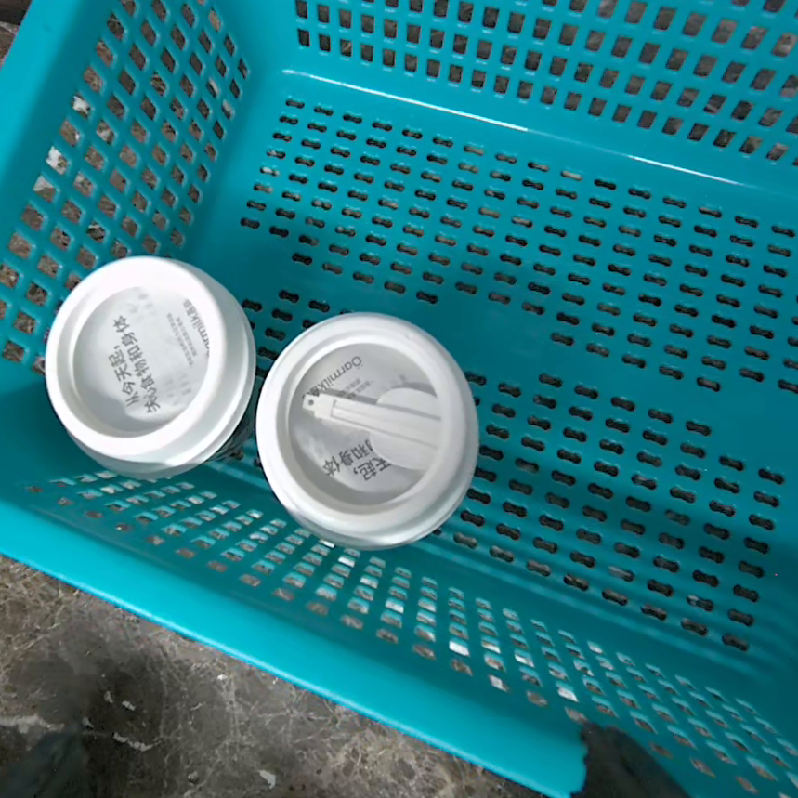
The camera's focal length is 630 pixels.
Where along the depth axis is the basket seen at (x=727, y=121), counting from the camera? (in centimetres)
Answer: about 25.5 centimetres
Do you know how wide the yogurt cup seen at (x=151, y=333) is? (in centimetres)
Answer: about 7.0 centimetres
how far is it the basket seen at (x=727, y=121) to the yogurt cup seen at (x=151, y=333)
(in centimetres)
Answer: about 24.3 centimetres
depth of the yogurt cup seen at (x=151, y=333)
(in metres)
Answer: about 0.221 metres
